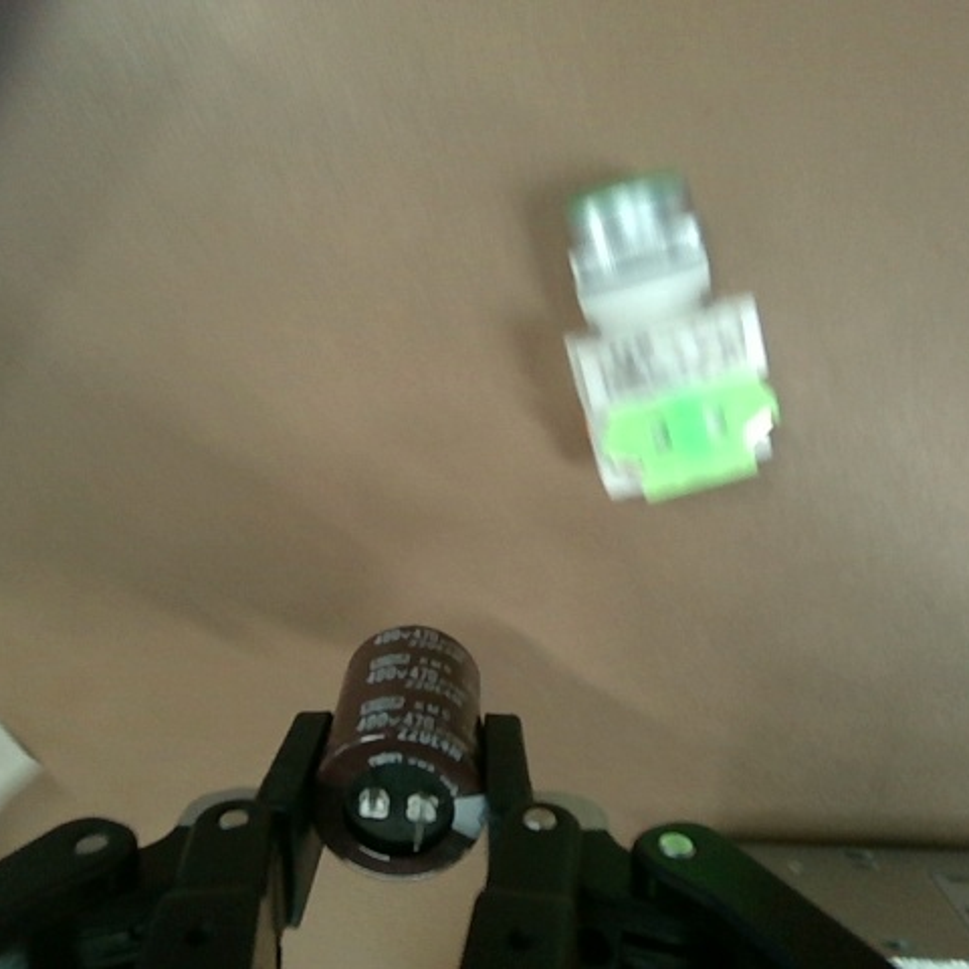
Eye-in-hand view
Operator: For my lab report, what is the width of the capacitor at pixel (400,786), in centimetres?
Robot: around 3 cm
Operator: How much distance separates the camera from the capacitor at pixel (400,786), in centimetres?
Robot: around 13 cm
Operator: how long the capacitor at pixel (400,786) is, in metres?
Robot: around 0.05 m
